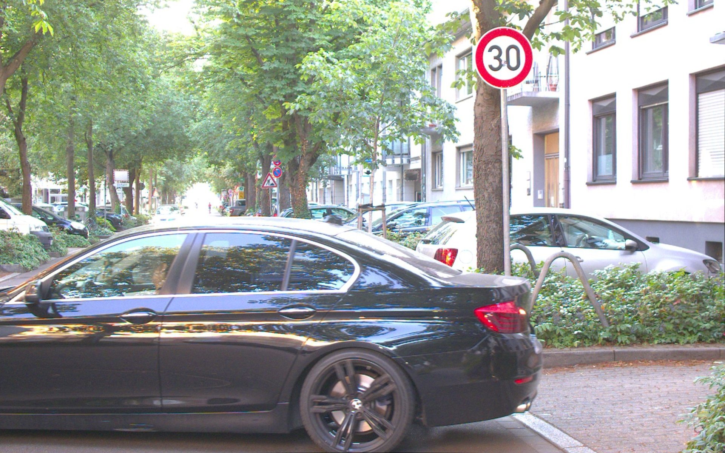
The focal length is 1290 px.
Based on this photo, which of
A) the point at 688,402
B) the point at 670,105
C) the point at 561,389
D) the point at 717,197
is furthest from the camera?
the point at 670,105

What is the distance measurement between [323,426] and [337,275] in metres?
0.92

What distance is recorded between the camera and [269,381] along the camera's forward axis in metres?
7.67

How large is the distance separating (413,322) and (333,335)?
481mm

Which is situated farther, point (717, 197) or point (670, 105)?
point (670, 105)

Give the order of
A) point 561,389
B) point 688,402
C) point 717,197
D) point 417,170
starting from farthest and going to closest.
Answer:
1. point 417,170
2. point 717,197
3. point 561,389
4. point 688,402

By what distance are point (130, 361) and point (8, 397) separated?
800mm

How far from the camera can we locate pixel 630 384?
35.9ft

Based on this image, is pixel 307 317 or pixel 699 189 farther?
pixel 699 189

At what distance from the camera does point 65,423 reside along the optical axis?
7.91 metres

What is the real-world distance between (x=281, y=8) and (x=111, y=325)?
31.2 meters

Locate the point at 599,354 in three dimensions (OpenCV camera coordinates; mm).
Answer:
(2194, 1206, 11843)

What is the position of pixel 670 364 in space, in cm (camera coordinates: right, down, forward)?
(283, 129, 1181)

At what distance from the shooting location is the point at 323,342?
24.4 ft

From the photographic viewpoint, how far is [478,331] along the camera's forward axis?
300 inches

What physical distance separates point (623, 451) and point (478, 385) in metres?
1.23

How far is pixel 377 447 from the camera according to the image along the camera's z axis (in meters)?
7.64

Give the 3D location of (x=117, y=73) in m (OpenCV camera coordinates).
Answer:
(-7.95, -4.82, 42.36)

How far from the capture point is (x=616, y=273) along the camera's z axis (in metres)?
14.1

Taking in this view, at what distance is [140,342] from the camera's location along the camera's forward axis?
7769 mm

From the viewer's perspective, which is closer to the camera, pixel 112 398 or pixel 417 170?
pixel 112 398

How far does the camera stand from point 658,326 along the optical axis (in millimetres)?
12691

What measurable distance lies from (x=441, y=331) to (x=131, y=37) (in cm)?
2963
